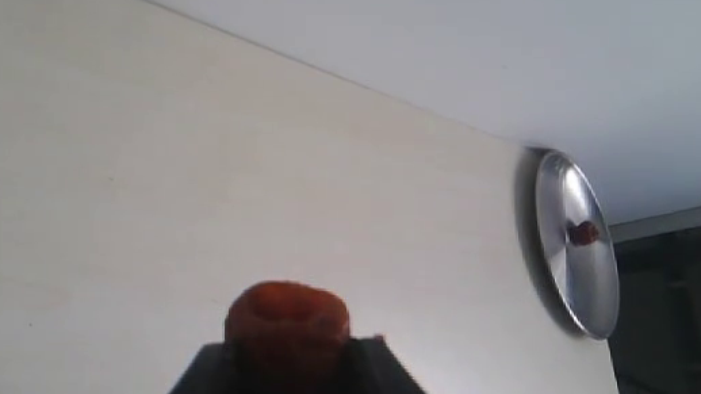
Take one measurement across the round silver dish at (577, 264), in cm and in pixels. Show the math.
Actual span ~ 21.3 cm
Edge pixels: (552, 150), (599, 339)
Apparent span = sqrt((599 - 552)**2 + (339 - 150)**2) = 195 px
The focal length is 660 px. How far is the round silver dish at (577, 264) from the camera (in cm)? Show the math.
Distance = focal length * actual span / apparent span = 660 * 21.3 / 195 = 72.1 cm
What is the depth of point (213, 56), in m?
0.40
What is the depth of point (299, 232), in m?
0.41
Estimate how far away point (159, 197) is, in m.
0.34
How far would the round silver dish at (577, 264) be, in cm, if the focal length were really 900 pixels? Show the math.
Distance = focal length * actual span / apparent span = 900 * 21.3 / 195 = 98.3 cm
